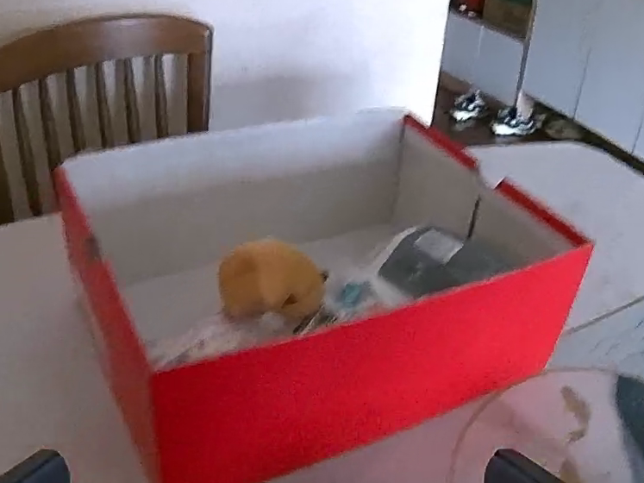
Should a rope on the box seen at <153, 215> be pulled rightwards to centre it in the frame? Yes.
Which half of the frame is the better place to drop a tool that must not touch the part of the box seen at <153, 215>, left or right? Right.
